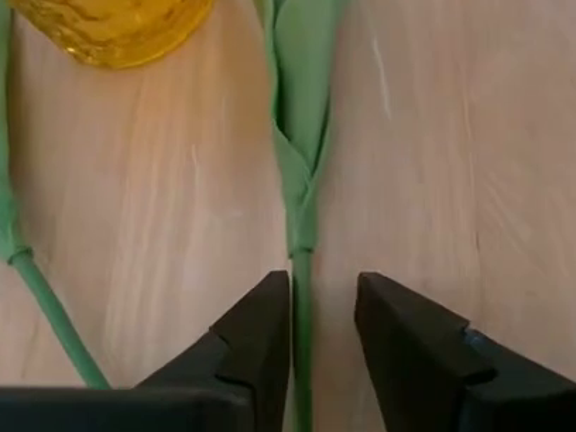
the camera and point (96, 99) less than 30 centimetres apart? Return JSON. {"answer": true}
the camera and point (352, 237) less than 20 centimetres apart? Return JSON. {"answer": true}
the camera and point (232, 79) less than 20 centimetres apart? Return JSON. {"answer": true}
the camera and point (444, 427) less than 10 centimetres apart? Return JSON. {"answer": true}
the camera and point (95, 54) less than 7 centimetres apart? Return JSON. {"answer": false}
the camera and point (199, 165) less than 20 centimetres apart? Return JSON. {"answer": true}
